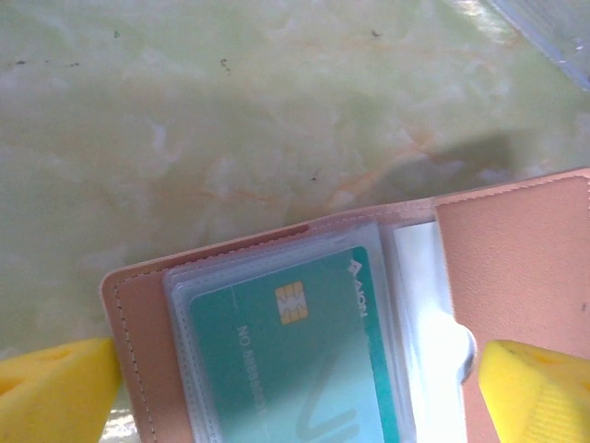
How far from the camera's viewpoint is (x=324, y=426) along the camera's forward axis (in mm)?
99

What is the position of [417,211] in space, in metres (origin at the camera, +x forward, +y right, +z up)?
(0.105, 0.035, 0.003)

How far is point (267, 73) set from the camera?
110 millimetres

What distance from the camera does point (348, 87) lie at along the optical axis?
120 millimetres

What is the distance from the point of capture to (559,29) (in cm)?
15.2

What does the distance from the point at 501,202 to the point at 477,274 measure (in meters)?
0.024

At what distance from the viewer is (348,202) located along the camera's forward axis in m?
0.122

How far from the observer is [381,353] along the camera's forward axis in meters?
0.103

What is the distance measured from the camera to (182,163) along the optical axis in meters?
0.103

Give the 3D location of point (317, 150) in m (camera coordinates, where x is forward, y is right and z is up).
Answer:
(0.117, 0.007, 0.023)

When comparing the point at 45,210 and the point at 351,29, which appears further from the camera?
the point at 351,29

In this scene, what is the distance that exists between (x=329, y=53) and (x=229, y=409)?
0.108 m

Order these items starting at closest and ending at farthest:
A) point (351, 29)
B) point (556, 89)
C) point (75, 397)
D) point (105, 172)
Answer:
point (75, 397) < point (105, 172) < point (351, 29) < point (556, 89)

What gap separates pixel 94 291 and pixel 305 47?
0.311ft

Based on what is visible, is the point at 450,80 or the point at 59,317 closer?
the point at 59,317

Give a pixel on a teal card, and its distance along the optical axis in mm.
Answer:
[286,369], 92 mm

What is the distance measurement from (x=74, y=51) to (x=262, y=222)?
67mm

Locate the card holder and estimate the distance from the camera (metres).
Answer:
[516, 268], 0.119 metres

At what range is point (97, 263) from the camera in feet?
0.317
